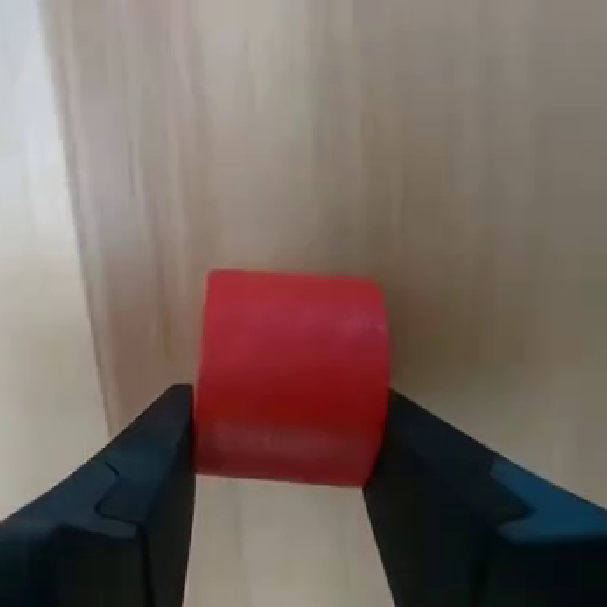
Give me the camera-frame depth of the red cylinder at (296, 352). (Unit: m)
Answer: 0.09 meters or so.
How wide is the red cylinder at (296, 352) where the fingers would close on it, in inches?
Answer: Something like 1 inch.
